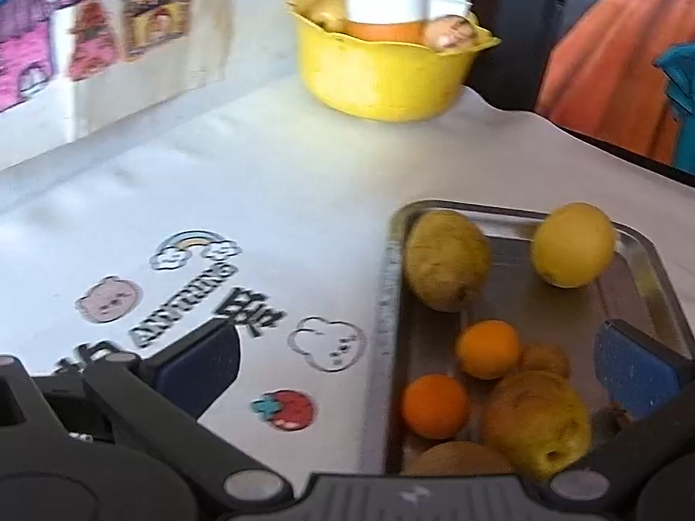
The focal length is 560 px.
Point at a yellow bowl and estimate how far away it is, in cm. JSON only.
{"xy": [388, 69], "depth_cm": 48.6}
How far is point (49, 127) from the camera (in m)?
0.327
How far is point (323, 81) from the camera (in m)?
0.517
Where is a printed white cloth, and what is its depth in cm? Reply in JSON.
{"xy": [185, 239], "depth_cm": 34.5}
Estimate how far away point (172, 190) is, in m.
0.387
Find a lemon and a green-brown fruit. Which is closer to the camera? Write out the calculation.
Lemon: at (571, 245), depth ≈ 34.9 cm
Green-brown fruit: at (446, 259), depth ≈ 31.4 cm
Comparison: 31.4 < 34.9
Closer: green-brown fruit
